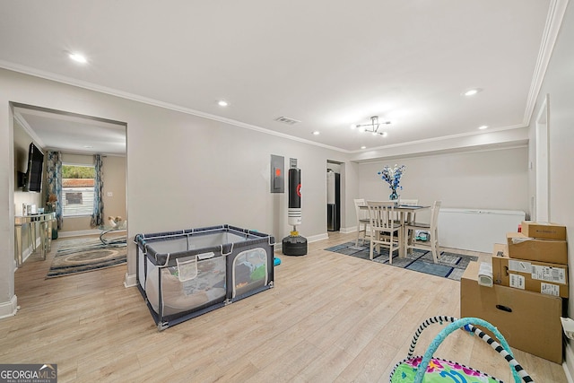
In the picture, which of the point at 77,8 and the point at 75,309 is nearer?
the point at 77,8

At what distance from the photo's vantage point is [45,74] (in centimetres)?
235

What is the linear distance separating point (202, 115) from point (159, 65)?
4.25 ft

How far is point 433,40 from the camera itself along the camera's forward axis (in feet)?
6.09

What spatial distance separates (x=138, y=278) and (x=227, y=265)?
138cm

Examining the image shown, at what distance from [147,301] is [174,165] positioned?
1.79 metres

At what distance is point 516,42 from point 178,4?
107 inches

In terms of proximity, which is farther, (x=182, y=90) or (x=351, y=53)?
(x=182, y=90)

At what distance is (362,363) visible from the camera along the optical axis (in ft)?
5.19

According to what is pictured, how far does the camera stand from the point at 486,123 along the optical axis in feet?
13.1

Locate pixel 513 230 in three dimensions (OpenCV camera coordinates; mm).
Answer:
(4252, 741, 4156)

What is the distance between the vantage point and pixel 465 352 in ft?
5.56

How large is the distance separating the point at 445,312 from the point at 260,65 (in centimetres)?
312

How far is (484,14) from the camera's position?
159cm

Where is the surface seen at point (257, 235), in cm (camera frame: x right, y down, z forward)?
(-40, 60, 304)

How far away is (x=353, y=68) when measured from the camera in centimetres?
228

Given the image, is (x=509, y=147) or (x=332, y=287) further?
(x=509, y=147)

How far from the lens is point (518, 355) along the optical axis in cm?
166

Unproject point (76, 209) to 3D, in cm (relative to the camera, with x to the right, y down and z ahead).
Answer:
(-615, 52, 647)

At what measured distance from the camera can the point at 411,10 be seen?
1549 millimetres

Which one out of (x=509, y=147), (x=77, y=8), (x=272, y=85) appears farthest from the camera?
(x=509, y=147)

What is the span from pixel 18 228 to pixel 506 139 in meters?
8.67

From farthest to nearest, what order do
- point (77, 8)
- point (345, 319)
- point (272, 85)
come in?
1. point (272, 85)
2. point (345, 319)
3. point (77, 8)
